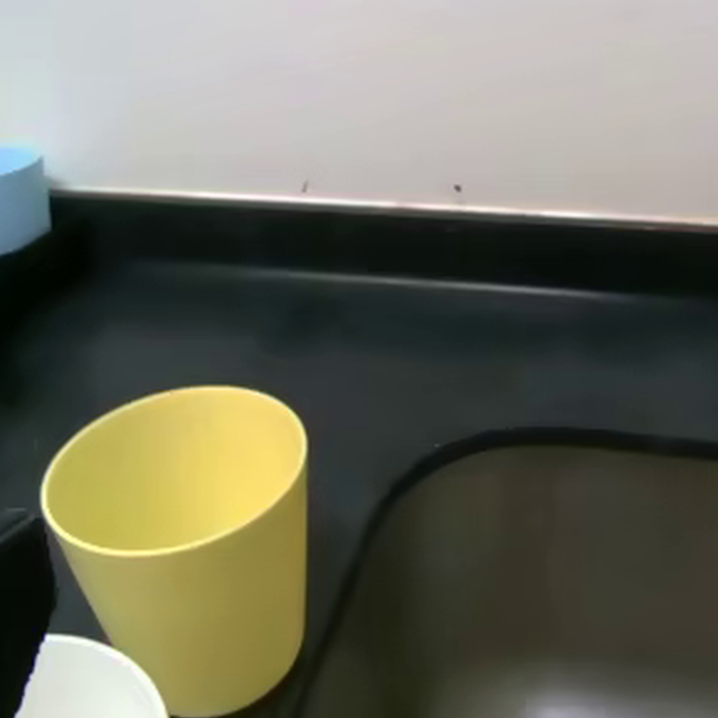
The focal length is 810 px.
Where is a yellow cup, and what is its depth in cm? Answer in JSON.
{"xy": [176, 507], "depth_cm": 27.4}
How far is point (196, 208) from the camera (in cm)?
51.7
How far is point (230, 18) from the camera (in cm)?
47.0
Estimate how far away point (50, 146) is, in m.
0.534
